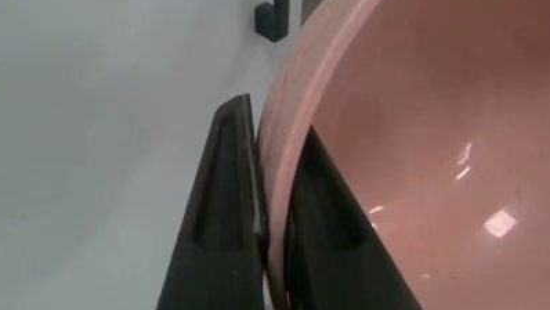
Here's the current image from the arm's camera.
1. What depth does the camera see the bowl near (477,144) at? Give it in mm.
157 mm
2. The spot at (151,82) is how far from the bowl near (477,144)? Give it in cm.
18.9 cm
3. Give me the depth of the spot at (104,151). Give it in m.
0.281 m
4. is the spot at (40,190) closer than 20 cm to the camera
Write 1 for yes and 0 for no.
0
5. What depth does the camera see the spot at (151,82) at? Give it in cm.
27.2 cm
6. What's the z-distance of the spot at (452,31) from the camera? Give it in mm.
133 mm
